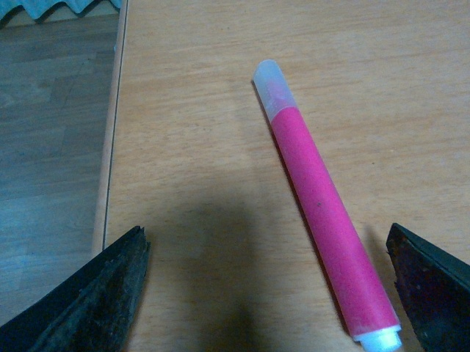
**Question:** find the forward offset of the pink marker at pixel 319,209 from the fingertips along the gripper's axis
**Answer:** 11 mm

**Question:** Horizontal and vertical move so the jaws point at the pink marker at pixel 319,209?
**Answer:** right: 23 mm, up: 6 mm

